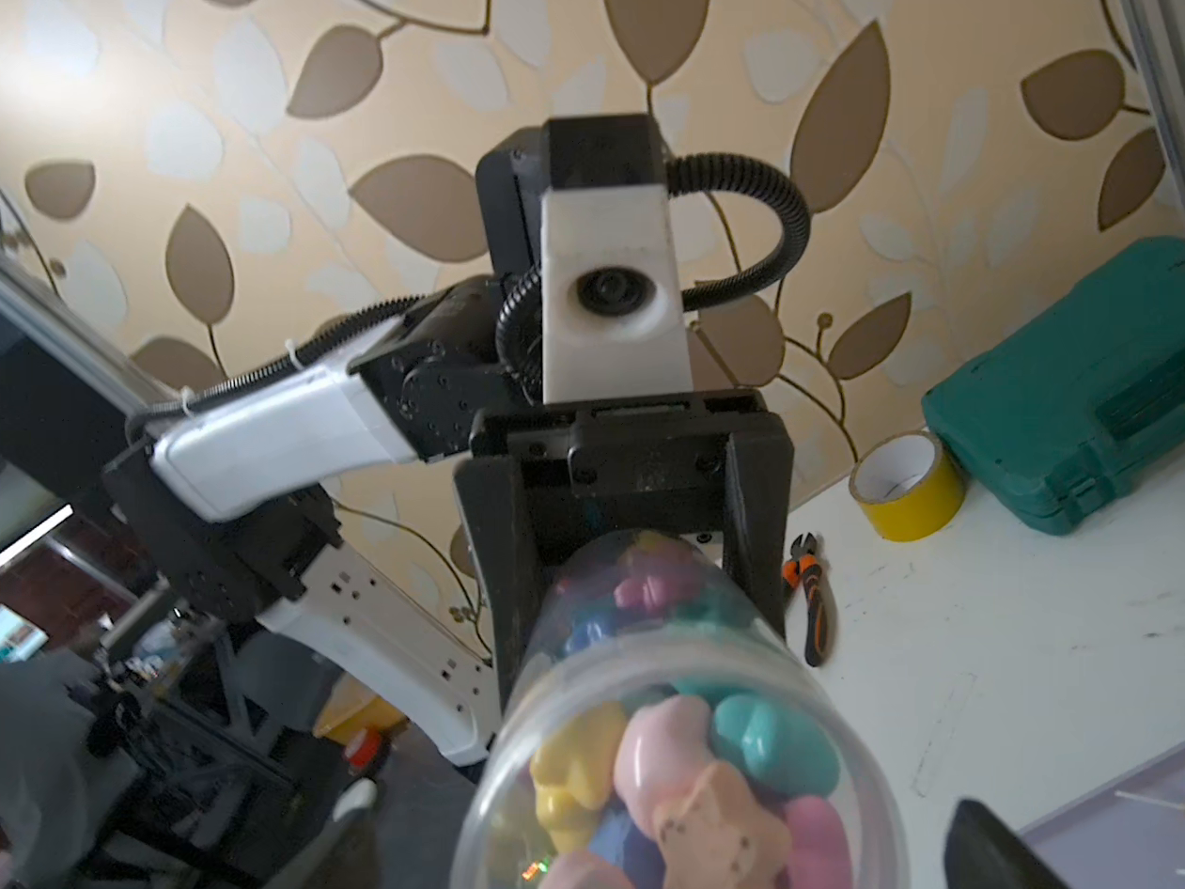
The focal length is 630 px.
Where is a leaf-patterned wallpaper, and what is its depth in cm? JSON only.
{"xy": [210, 119], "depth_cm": 61.2}
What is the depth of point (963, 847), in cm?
9.0
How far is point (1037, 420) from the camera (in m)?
0.496
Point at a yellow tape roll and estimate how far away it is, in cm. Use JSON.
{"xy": [917, 460], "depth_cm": 59.5}
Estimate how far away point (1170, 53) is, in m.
0.552
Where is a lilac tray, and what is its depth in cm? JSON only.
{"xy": [1117, 848], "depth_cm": 33.3}
